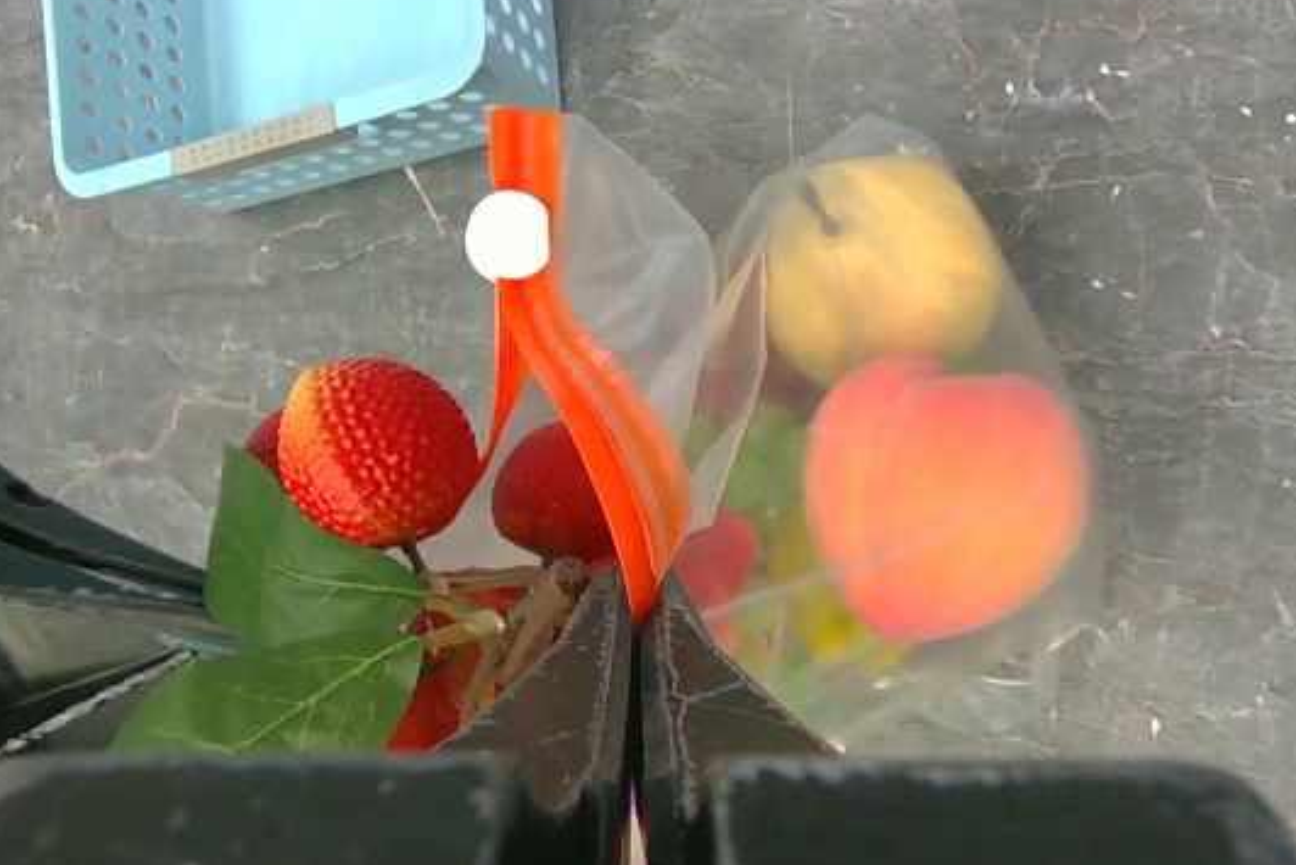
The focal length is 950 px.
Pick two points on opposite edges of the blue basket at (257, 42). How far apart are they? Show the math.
Physical size ~ 21.5 cm
Edge pixels: (47, 46), (554, 46)
Size in the image = 554 - 47 = 507 px
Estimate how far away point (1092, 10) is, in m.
0.331
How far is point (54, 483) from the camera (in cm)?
51.4
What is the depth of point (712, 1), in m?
0.380
